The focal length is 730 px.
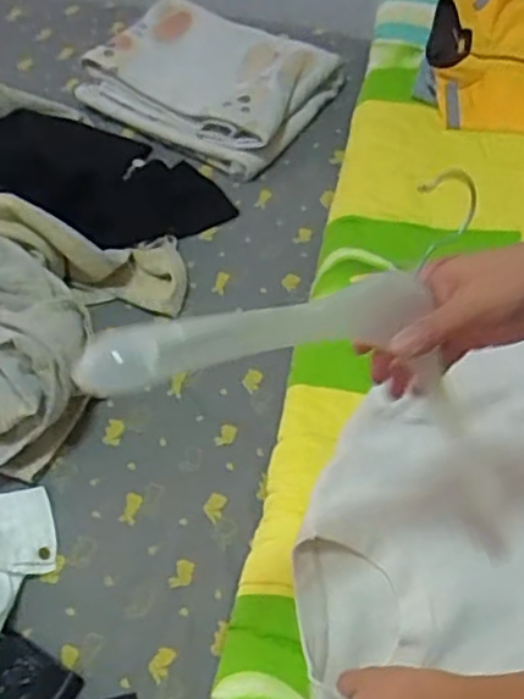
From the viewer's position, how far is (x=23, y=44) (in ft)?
5.383

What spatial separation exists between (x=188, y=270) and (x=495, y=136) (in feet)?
1.741

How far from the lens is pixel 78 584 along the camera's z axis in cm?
82.9

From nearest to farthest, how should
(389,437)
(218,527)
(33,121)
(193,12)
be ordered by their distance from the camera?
(389,437)
(218,527)
(33,121)
(193,12)

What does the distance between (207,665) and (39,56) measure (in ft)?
4.200

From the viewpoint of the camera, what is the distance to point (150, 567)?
2.734 ft

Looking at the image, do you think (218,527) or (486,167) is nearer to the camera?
(218,527)

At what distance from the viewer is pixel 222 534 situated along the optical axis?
84.4cm

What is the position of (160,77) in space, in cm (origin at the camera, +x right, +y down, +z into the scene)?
(-16.8, -46.2, 131.5)

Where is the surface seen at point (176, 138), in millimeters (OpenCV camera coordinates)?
(-141, -357, 1300)

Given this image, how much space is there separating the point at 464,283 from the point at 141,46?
105.7cm

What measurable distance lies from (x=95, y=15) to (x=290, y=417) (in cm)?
118.3

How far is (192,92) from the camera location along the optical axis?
1.285 meters

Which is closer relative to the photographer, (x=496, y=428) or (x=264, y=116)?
(x=496, y=428)

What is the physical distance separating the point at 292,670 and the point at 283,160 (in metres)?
0.899

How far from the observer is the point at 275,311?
1.526ft

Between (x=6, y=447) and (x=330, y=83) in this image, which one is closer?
(x=6, y=447)

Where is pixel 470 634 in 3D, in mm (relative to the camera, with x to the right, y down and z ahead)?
(192, 264, 637)

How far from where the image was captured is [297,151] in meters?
1.299

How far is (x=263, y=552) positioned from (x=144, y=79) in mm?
926

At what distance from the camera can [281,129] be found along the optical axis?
1282mm

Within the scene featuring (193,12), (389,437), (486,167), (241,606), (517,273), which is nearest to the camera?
(517,273)

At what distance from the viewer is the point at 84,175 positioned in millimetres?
1167
